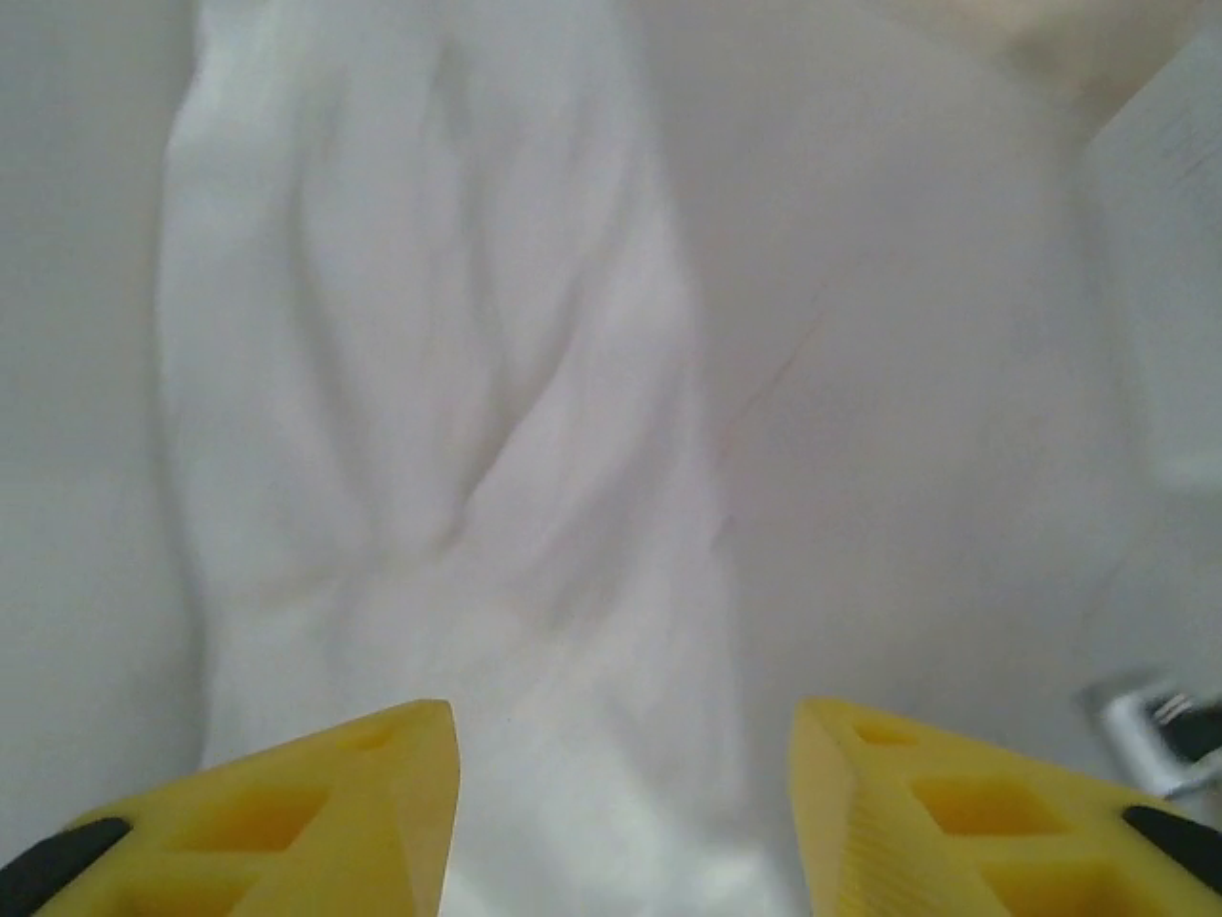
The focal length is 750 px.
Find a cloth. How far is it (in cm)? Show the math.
Pixel: (443, 459)
Opposite edges: (174, 493), (706, 433)
Size in pixels = √((706 - 174)² + (493 - 433)²) = 535 px
Real size ≈ 20.9 cm
Distance from the camera = focal length · real size / size in pixels = 750 · 20.9 / 535 = 29.3 cm
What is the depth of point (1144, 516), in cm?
49.9
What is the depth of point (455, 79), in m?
0.324
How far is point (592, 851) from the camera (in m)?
0.268
